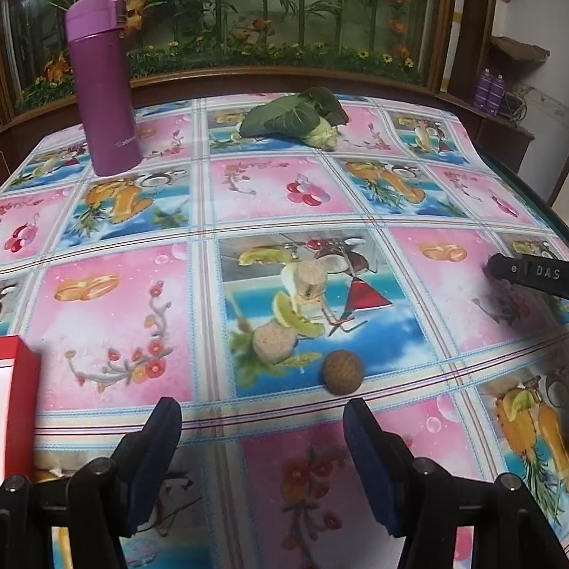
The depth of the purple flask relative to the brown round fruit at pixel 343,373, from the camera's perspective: farther.
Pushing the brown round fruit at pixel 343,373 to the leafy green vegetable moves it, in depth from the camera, farther
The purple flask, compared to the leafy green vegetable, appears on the left side in the image.
